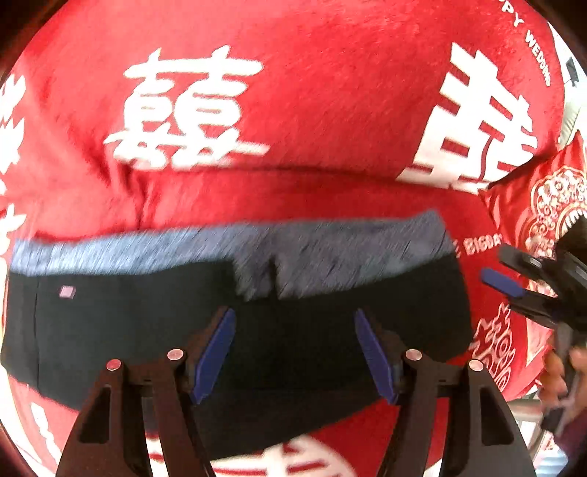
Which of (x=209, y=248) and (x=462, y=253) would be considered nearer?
(x=209, y=248)

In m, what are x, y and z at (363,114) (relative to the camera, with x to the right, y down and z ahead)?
(0.071, -0.140, 0.197)

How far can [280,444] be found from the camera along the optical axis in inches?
5.52

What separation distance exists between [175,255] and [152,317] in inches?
2.43

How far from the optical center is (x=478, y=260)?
0.923 ft

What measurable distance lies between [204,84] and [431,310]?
32.6 cm

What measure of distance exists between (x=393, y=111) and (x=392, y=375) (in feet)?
0.813

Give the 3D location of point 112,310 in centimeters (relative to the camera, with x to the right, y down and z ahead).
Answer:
(-17.5, 5.9, 15.9)

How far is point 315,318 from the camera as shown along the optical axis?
0.188 m

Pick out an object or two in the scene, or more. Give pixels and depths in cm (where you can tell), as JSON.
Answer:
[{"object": "red embroidered cushion", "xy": [550, 206]}, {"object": "red cover", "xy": [294, 110], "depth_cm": 18.6}, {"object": "black pants", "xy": [147, 330], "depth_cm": 16.3}, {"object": "blue-grey patterned waistband", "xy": [330, 253], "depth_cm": 20.8}]

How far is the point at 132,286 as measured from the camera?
0.173 metres

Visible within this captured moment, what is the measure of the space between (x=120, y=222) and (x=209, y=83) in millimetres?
192

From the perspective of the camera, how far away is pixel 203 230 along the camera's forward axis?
19.9 cm

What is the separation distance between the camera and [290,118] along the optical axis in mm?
191

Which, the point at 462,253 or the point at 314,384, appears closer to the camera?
the point at 314,384

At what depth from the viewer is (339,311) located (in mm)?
194

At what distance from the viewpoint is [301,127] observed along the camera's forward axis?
20.0 centimetres

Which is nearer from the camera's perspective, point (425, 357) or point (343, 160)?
point (425, 357)
